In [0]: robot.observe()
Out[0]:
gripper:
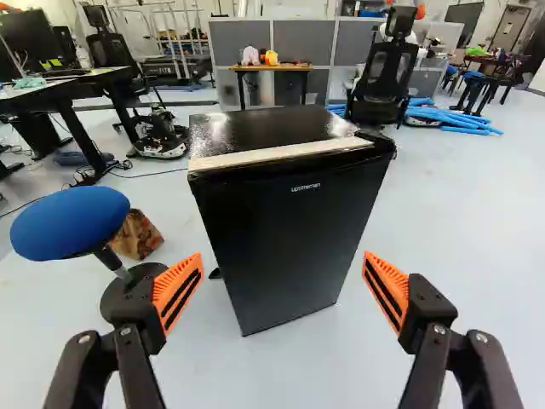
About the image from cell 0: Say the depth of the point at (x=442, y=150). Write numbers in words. two hundred twenty-nine centimetres
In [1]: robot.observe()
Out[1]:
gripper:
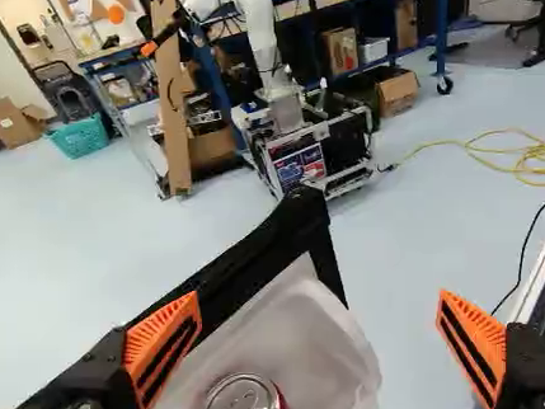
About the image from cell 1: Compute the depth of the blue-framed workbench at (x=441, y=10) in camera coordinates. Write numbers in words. two hundred twenty-two centimetres
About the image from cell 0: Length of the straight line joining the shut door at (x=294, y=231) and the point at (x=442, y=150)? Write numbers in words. two hundred sixty-four centimetres
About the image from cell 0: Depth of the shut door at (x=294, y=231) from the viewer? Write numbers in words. fifty-three centimetres
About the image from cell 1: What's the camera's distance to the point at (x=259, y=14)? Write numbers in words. one hundred thirty-two centimetres
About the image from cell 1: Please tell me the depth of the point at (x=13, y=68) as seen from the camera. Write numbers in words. five hundred forty-nine centimetres
